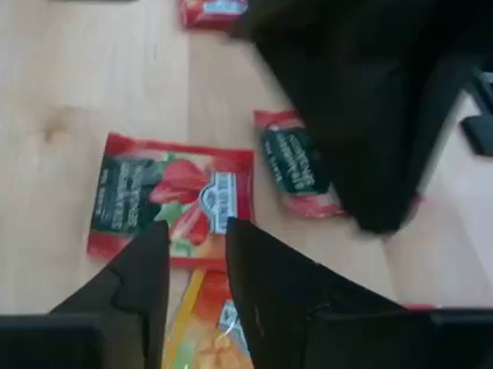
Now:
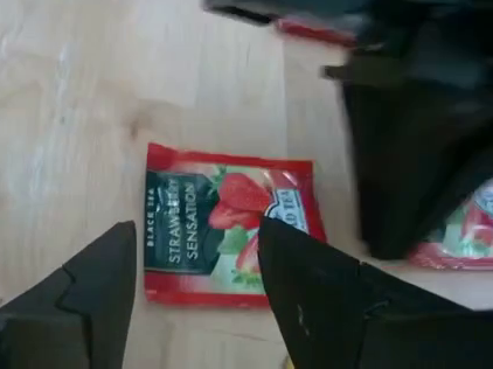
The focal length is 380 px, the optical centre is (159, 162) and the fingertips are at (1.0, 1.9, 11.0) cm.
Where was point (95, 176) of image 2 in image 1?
[15, 176]
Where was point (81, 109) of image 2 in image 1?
[2, 121]
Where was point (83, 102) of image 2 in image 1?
[4, 115]
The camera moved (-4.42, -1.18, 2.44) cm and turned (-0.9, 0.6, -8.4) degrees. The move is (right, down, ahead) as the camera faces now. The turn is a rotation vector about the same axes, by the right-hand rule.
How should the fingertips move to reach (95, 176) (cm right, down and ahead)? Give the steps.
Same point in image 1: (15, 176)
Lens distortion: small
Corrected for the turn = (15, 176) rotated by (0.9, -0.6, 8.4) degrees = (10, 149)
Parallax in x = 10 − 95 = -85 px
Pixels from centre = 10 − 159 = -149 px
Depth = (focal length × move right − pixels from centre × move ahead) / parallax = (380 × (-4.42) − (-149) × 2.44) / (-85) = (-1679.6 − (-363.56)) / (-85) = -1316.04 / (-85) = 15.5 cm
Right of the camera = (x − centre x) × depth / focal length = (95 − 159) × 15.5 / 380 = -2.6 cm
Down from the camera = (y − centre y) × depth / focal length = (176 − 162) × 15.5 / 380 = 0.6 cm
From the fingertips = (right, down, depth) − fingertips = (-2.6, 0.6, 15.5) − (1.0, 1.9, 11.0) = (-3.6, -1.3, 4.5) cm
Between the fingers? no
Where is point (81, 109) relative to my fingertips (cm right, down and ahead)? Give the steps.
Same point in image 1: (2, 121)
Lens distortion: small
Corrected for the turn = (2, 121) rotated by (0.9, -0.6, 8.4) degrees = (5, 92)
Parallax in x = 5 − 81 = -76 px
Pixels from centre = 5 − 159 = -154 px
Depth = (focal length × move right − pixels from centre × move ahead) / parallax = (380 × (-4.42) − (-154) × 2.44) / (-76) = (-1679.6 − (-375.76)) / (-76) = -1303.84 / (-76) = 17.2 cm
Right of the camera = (x − centre x) × depth / focal length = (81 − 159) × 17.2 / 380 = -3.5 cm
Down from the camera = (y − centre y) × depth / focal length = (109 − 162) × 17.2 / 380 = -2.4 cm
From the fingertips = (right, down, depth) − fingertips = (-3.5, -2.4, 17.2) − (1.0, 1.9, 11.0) = (-4.5, -4.3, 6.2) cm
Between the fingers? no
